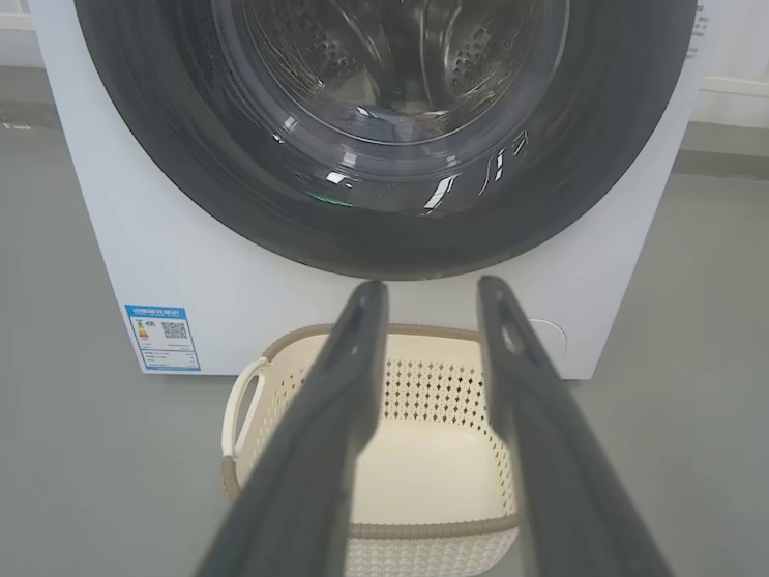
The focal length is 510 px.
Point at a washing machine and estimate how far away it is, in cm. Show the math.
Pixel: (375, 29)
Endpoints: (57, 109), (690, 109)
Apparent span = 690 - 57 = 633 px
Real span: about 59.7 cm
Depth = focal length * real span / apparent span = 510 * 59.7 / 633 = 48.1 cm
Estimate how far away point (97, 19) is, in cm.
38.1
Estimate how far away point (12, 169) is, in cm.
109.0
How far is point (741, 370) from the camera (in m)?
0.78
